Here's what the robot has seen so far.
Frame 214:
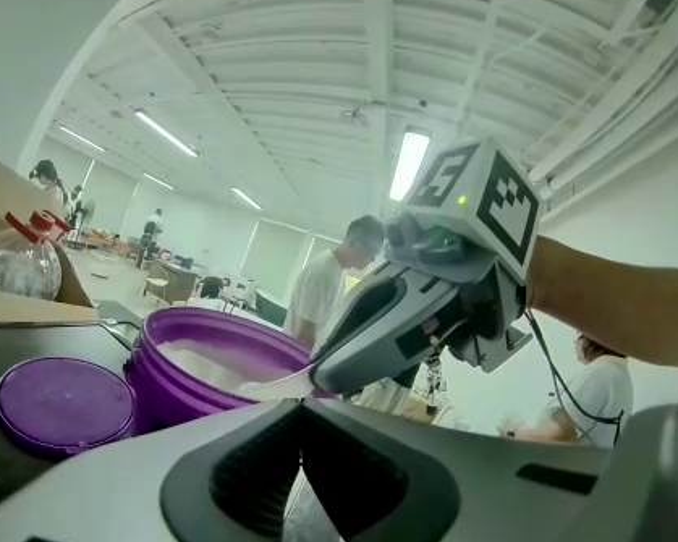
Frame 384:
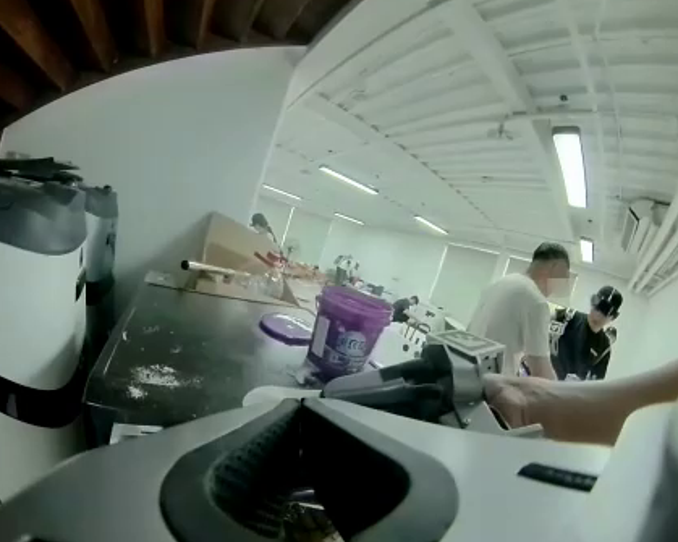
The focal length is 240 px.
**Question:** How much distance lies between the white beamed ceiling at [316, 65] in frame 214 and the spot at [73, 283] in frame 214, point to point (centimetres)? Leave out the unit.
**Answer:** 206

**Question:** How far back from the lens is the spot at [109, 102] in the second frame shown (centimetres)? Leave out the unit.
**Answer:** 87

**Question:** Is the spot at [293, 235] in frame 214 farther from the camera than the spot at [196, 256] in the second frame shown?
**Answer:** Yep.

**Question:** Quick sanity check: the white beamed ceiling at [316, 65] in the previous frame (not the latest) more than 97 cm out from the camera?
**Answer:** Yep.

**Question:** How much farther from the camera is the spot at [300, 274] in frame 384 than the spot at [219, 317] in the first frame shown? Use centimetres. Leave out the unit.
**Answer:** 600

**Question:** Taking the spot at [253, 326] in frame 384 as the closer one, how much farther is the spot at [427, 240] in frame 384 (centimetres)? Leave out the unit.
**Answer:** 501

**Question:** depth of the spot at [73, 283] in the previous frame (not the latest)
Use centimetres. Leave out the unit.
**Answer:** 55

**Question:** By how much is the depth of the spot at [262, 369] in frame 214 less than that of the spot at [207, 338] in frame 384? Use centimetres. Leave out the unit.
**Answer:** 21

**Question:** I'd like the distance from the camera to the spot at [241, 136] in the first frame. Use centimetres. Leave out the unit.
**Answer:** 276

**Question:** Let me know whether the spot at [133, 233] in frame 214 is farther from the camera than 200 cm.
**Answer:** Yep.

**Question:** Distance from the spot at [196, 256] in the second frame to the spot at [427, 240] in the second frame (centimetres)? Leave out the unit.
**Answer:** 515

